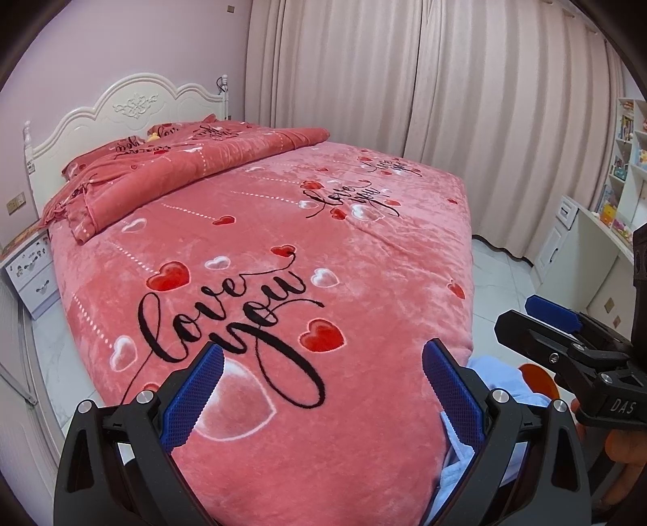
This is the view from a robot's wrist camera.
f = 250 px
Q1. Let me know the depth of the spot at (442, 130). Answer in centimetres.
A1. ~139.9cm

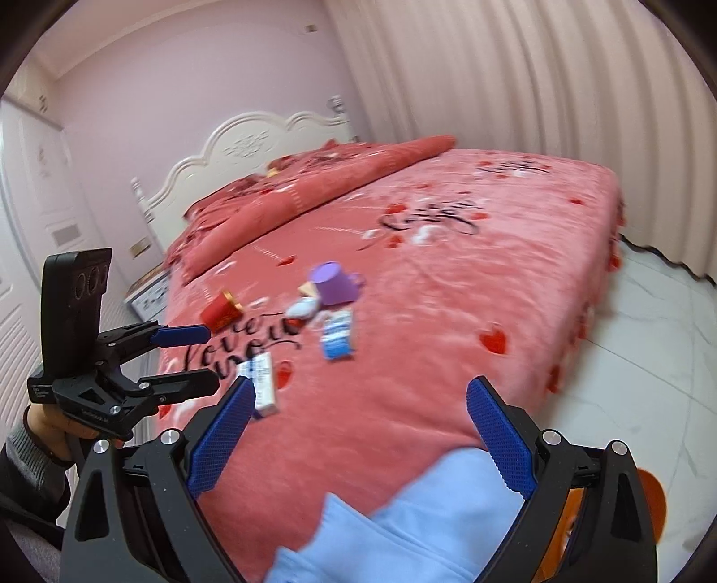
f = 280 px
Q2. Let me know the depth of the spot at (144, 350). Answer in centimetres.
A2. ~18.8cm

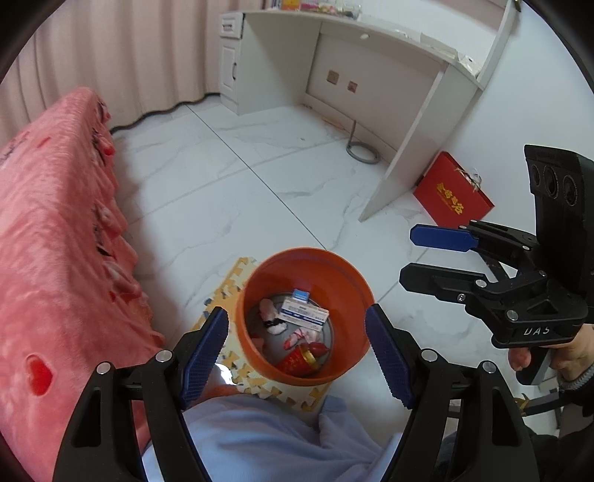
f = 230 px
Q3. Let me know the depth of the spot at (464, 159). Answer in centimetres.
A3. ~80.0cm

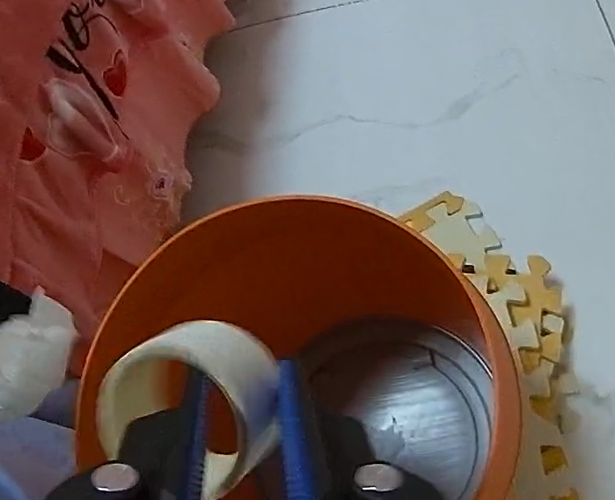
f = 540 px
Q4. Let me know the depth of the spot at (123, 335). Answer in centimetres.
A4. ~29.6cm

